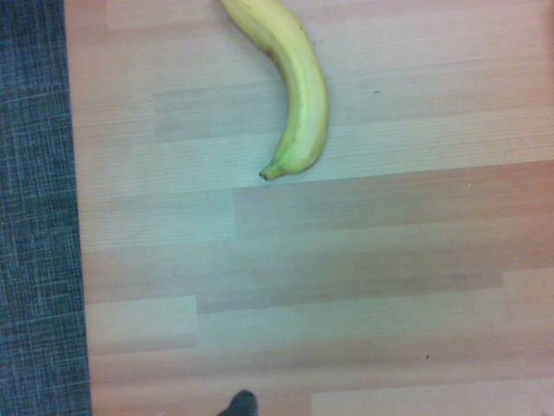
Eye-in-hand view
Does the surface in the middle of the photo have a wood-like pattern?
Yes, it does.
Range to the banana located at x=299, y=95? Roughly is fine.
404 mm.
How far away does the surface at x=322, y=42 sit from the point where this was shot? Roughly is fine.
440 mm.
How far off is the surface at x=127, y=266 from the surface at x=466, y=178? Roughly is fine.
290 mm.
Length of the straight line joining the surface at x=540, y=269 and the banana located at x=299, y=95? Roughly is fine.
240 mm.
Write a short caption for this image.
A lone banana resting on a wooden-looking surface.
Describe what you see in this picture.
A single yellow banana with a greenish tip lies on a light wood-patterned surface, with a dark woven-looking material along the left side.
